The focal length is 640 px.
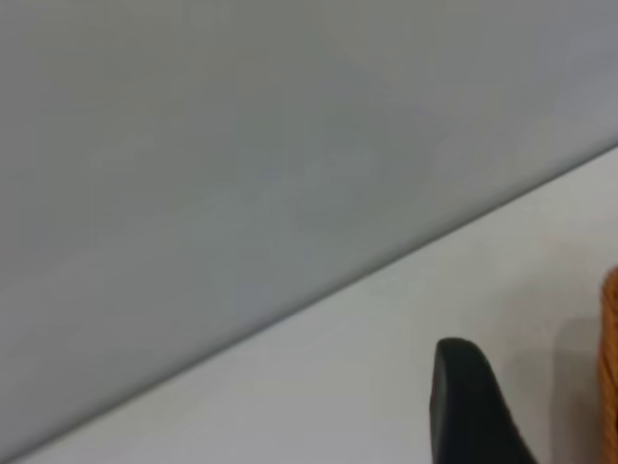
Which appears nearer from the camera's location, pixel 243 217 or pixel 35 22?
pixel 35 22

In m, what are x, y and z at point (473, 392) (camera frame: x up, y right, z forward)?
(-0.026, 0.026, 0.101)

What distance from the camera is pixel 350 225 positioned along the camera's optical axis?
1.892 ft

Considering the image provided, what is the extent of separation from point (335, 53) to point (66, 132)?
0.601 ft

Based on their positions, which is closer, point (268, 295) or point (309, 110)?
point (309, 110)

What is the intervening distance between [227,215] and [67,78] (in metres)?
0.172

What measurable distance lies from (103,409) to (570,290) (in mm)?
433

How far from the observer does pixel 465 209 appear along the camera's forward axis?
2.158 ft

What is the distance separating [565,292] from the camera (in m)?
0.594

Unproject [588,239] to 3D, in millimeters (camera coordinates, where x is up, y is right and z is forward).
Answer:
(-8, 276, 635)

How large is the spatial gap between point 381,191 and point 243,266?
0.462 ft

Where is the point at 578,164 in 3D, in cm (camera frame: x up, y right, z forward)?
(7.5, 30.0, 71.4)

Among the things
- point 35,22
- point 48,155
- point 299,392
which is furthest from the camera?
point 299,392

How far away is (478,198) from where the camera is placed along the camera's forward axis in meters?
0.657

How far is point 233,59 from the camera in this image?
0.397m

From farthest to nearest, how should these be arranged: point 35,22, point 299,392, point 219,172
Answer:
point 299,392, point 219,172, point 35,22

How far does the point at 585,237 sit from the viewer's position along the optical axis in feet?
2.091

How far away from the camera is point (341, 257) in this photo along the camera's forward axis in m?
0.600

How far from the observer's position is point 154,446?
20.03 inches

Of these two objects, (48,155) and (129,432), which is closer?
(48,155)

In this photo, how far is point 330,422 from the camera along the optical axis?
517mm

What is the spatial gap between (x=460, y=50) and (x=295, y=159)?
0.507ft

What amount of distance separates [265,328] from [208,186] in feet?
0.612
